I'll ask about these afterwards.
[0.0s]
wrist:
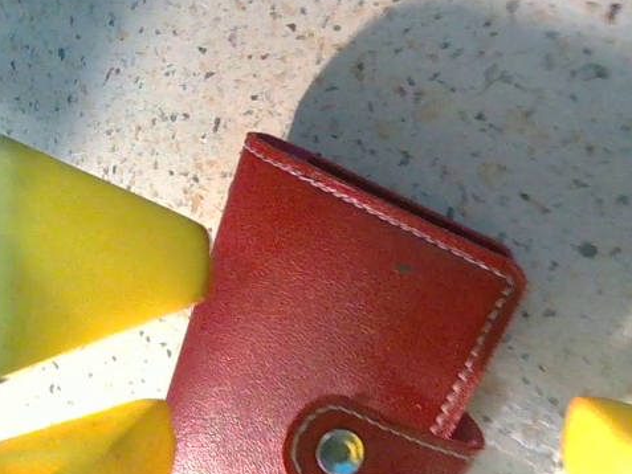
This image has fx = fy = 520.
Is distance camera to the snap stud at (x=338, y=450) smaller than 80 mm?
No
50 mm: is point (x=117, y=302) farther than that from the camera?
Yes
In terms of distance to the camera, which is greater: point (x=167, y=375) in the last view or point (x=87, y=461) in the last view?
It would be point (x=167, y=375) in the last view.
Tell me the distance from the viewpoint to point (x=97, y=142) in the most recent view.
Maybe 180 mm.
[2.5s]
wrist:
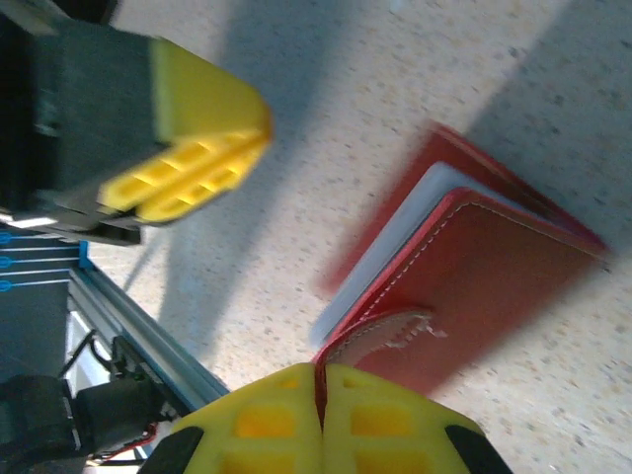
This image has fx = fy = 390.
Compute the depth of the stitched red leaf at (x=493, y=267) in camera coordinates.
The camera is 154 mm from the stitched red leaf at (x=493, y=267).
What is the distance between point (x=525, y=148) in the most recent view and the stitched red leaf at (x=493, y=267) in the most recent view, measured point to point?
About 53 mm.
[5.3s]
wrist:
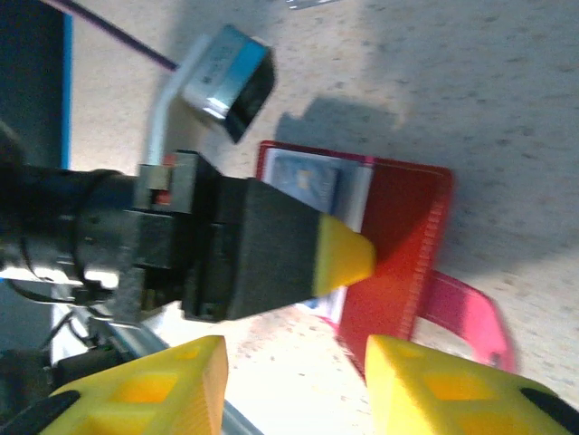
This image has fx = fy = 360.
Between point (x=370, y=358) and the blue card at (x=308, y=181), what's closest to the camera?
I'd say point (x=370, y=358).
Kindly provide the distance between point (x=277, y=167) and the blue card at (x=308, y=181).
They're about 28 mm apart.
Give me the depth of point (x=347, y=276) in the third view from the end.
114 mm, roughly.
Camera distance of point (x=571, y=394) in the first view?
I'd estimate 110 mm.
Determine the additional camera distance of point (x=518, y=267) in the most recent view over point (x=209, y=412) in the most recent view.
76 mm.
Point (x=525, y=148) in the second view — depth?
Its depth is about 162 mm.
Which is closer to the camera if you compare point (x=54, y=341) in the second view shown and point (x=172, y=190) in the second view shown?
Point (x=172, y=190) in the second view shown.
